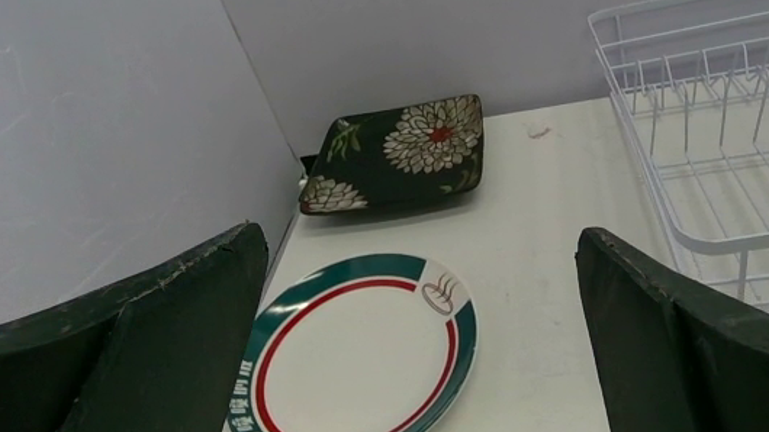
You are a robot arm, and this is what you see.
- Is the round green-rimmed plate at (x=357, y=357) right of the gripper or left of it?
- Pretty sure it's left.
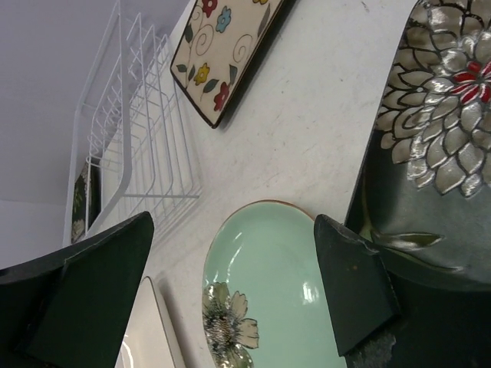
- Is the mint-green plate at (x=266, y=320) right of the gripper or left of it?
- Pretty sure it's right.
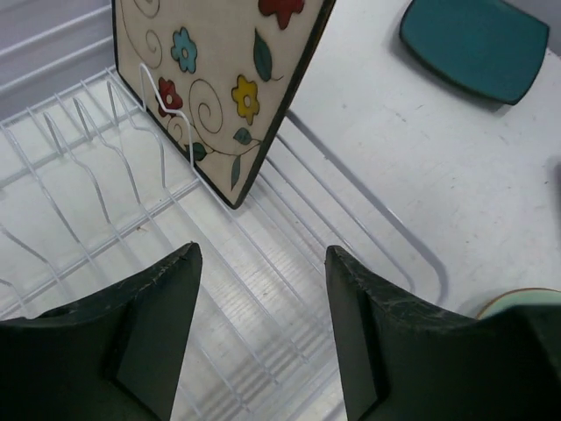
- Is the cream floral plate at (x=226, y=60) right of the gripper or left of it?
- Pretty sure it's left.
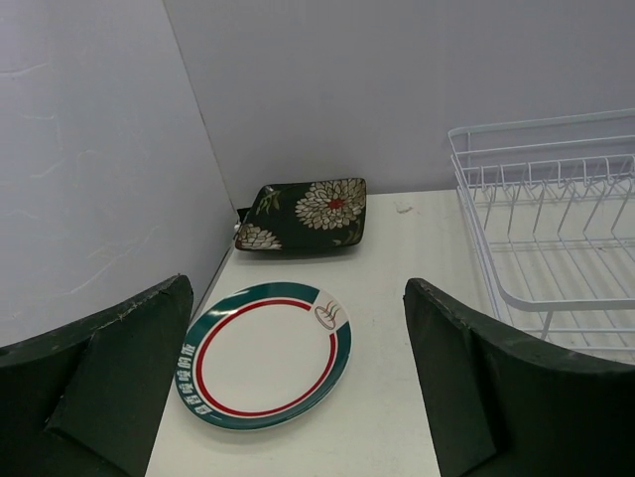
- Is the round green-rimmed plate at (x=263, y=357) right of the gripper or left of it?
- Pretty sure it's left.
